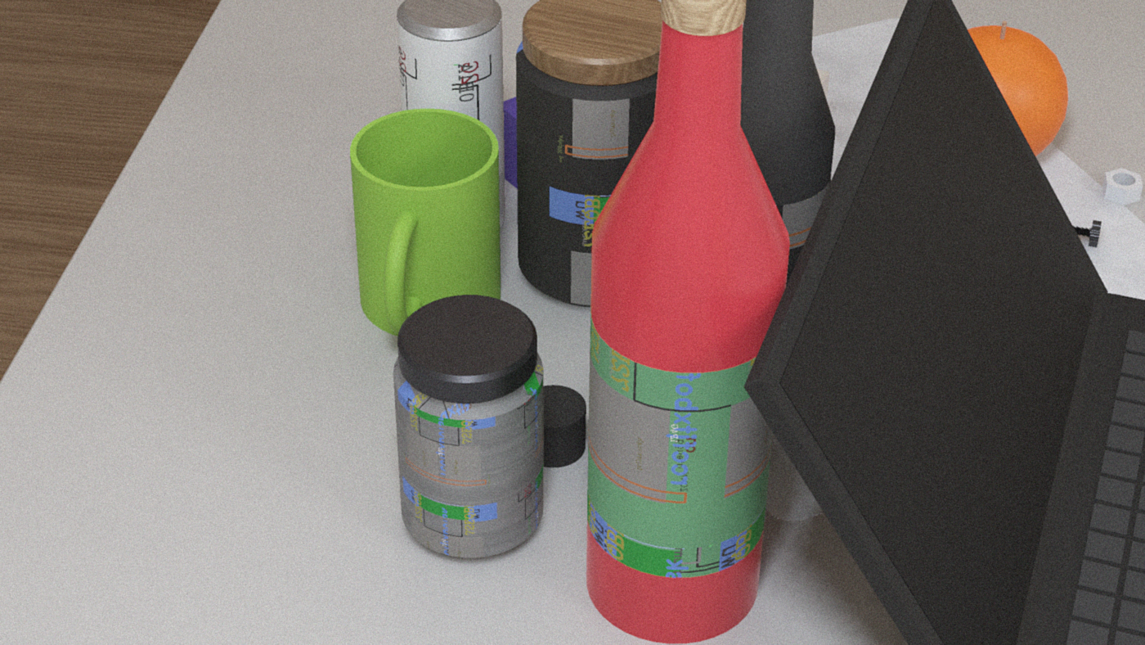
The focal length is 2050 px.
Which of the point at (695, 517) and the nut at (1122, 187) is at the greater distance from the camera?
nut at (1122, 187)
Which of the point at (822, 93) and the bottle at (682, 350) is at the greater distance from the camera?
point at (822, 93)
Which of the point at (783, 87) and the point at (519, 245) is at the greater distance from the camera?
point at (519, 245)
Which of the point at (970, 21) and the point at (1057, 264) is at the greater distance from the camera?
point at (970, 21)
Which of the mug at (424, 222) and the point at (300, 102) is at the greater distance from the camera?
point at (300, 102)
